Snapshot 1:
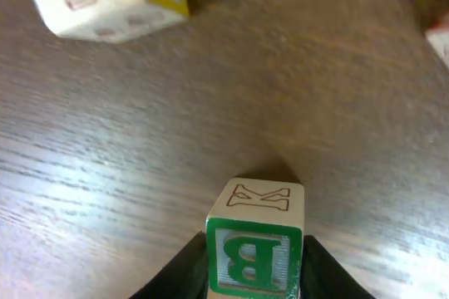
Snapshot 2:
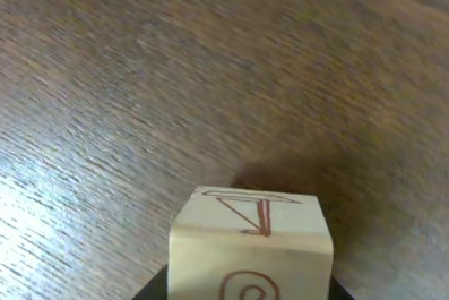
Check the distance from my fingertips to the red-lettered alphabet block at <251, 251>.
1.3 inches
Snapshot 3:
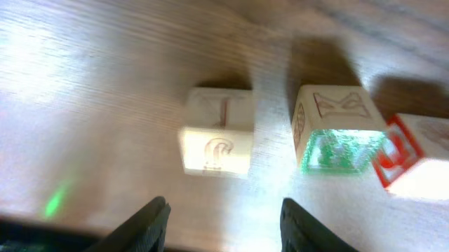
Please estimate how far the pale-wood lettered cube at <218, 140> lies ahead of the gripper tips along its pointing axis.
0.4 inches
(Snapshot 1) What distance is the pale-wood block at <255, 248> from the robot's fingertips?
0.6 inches
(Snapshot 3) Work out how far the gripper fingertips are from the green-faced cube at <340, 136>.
2.1 inches
